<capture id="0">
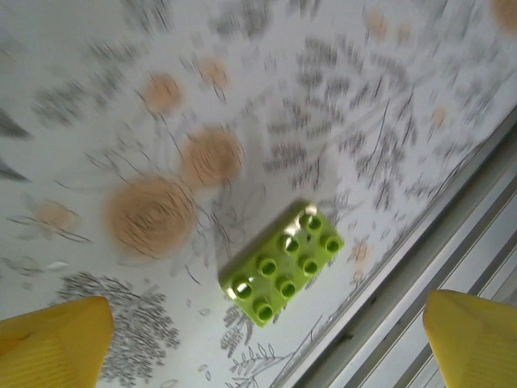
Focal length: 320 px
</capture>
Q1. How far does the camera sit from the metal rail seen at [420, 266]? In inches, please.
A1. around 7.7 in

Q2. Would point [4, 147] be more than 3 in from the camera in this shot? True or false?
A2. true

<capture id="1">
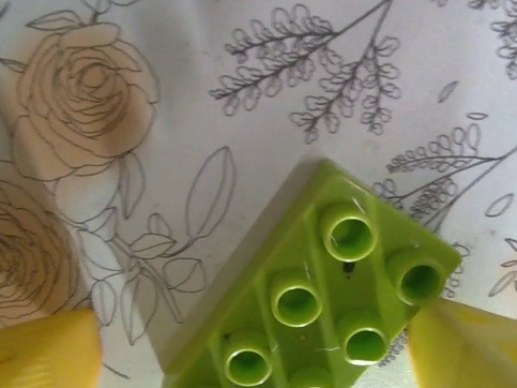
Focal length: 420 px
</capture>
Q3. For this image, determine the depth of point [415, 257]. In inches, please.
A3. around 3.1 in

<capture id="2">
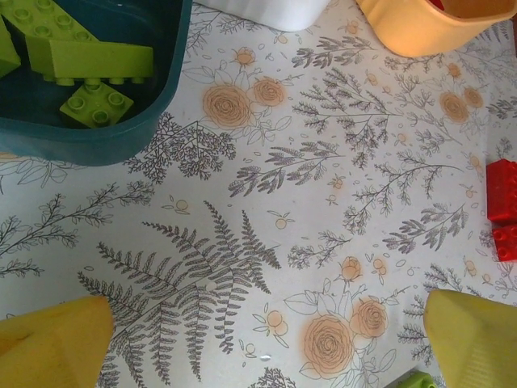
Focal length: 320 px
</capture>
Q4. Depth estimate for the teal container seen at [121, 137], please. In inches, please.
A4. around 6.3 in

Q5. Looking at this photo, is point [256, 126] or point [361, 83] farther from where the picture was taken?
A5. point [361, 83]

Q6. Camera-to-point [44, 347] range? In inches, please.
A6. around 2.7 in

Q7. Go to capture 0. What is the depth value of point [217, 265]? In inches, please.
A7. around 6.3 in

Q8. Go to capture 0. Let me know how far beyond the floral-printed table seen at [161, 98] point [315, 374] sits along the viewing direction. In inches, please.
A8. around 1.2 in

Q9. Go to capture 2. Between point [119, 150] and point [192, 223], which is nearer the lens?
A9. point [119, 150]

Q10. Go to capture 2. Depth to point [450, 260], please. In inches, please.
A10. around 10.9 in

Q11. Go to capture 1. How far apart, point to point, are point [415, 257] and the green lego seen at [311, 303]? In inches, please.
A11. around 0.8 in

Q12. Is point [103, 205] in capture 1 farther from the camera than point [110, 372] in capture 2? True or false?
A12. false

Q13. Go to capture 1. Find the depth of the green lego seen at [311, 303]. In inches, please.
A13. around 3.2 in

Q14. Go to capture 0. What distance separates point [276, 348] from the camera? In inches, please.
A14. around 6.8 in

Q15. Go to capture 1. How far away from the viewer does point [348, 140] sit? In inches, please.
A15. around 3.2 in

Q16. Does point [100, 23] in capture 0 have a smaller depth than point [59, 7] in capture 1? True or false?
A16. false

